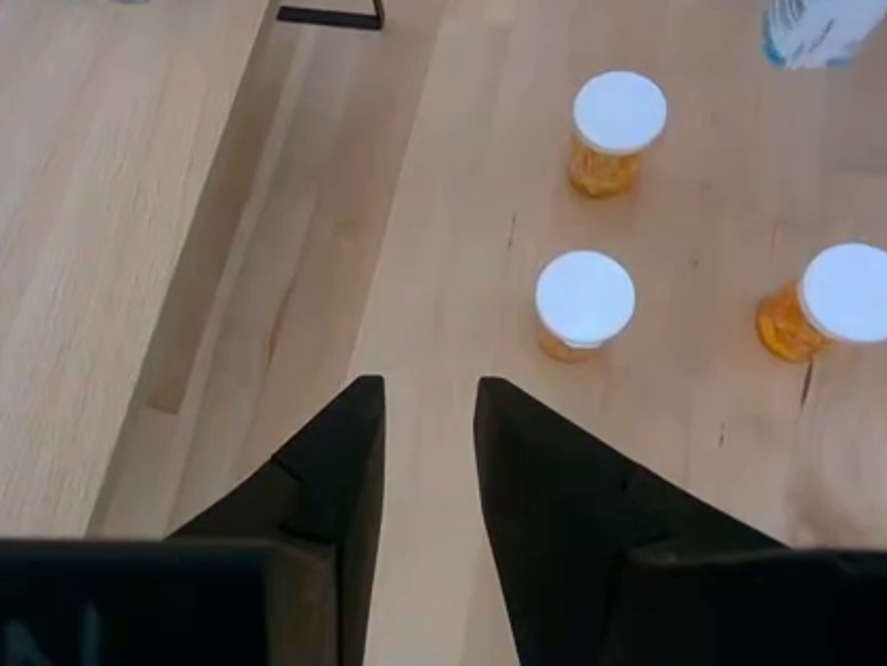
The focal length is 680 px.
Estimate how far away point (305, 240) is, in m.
0.42
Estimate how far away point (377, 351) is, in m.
0.40
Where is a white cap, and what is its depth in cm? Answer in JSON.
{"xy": [585, 288], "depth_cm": 32.1}
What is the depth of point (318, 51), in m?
0.47
